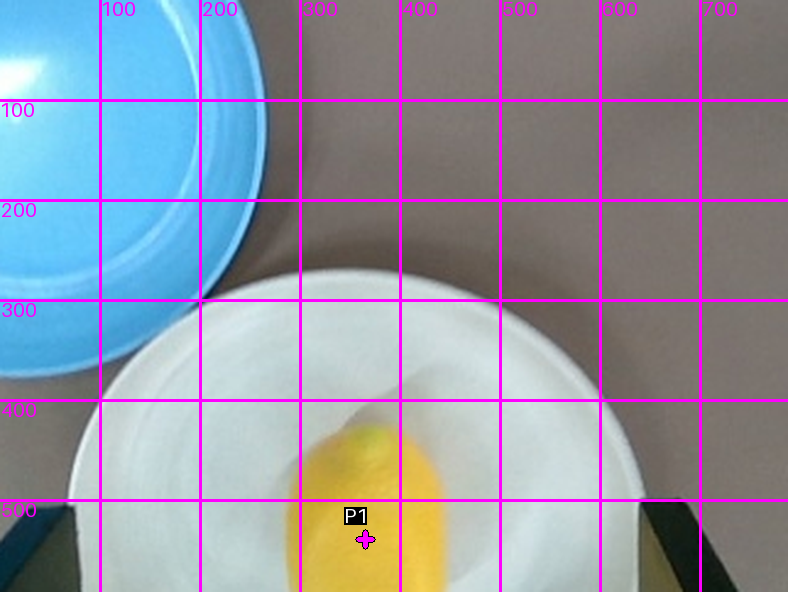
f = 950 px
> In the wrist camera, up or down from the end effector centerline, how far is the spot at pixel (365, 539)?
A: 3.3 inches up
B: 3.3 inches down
B: 3.3 inches down
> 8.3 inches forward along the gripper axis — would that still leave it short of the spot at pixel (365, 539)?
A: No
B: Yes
A: No
